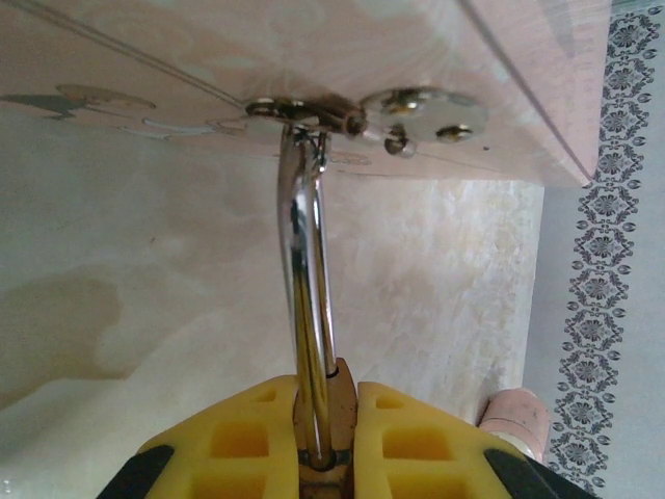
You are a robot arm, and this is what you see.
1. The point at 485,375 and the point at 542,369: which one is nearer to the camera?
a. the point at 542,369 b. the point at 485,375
b.
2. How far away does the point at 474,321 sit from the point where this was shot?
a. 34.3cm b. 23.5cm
a.
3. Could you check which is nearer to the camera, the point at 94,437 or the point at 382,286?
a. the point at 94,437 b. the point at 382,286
a.
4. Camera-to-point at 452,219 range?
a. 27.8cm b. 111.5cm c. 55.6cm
a.
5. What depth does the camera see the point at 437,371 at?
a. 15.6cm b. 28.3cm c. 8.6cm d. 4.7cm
b.
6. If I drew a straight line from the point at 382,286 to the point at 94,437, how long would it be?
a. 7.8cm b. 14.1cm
b.
